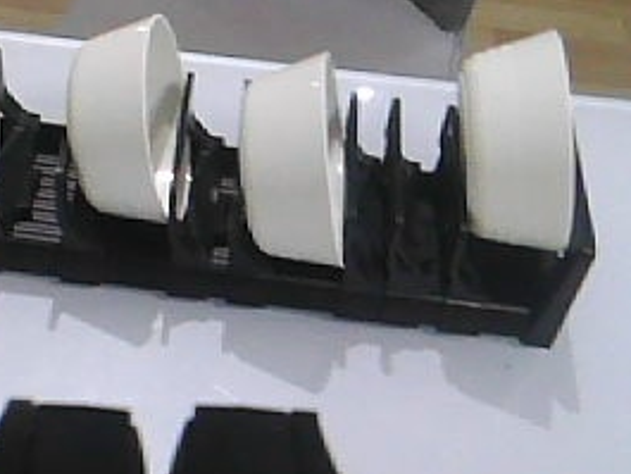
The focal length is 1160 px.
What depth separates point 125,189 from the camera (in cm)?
61.3

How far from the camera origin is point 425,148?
0.764 metres

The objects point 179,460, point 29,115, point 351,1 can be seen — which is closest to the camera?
point 179,460

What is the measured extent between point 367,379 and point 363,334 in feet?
0.103

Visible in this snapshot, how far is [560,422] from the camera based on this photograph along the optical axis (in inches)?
25.11

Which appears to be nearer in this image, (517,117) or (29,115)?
(517,117)

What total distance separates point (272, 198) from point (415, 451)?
0.484 feet

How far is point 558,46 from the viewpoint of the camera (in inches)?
23.93

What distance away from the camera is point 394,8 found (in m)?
1.342

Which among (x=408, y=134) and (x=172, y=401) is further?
(x=408, y=134)

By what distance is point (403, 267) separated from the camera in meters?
0.665

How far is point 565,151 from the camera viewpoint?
596 mm

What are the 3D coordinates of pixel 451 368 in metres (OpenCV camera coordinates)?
(0.073, 0.071, 0.651)

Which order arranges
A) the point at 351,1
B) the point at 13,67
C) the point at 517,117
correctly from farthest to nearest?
the point at 351,1 > the point at 13,67 > the point at 517,117

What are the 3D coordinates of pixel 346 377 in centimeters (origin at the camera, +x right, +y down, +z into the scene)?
(1.6, 7.5, 63.4)

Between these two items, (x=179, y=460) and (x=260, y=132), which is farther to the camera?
(x=260, y=132)

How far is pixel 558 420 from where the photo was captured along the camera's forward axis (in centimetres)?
63.9

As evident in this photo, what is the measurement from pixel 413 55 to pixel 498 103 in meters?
0.684

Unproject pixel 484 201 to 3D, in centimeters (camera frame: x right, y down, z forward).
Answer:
(8.7, -1.9, 62.4)

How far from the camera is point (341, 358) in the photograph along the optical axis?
2.107 feet

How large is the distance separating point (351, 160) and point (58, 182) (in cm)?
17.1

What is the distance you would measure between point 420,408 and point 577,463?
0.267 feet

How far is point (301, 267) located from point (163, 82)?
12.8 centimetres
